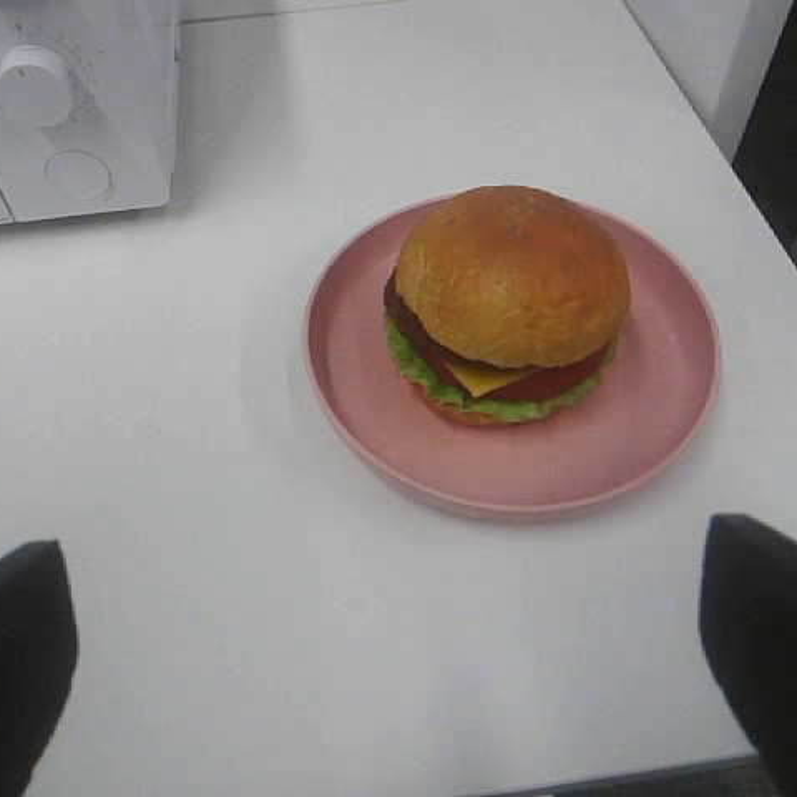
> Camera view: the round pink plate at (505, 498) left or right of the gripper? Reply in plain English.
For the round pink plate at (505, 498), it's right.
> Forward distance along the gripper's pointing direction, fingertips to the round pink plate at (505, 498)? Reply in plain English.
Estimated 23.7 centimeters.
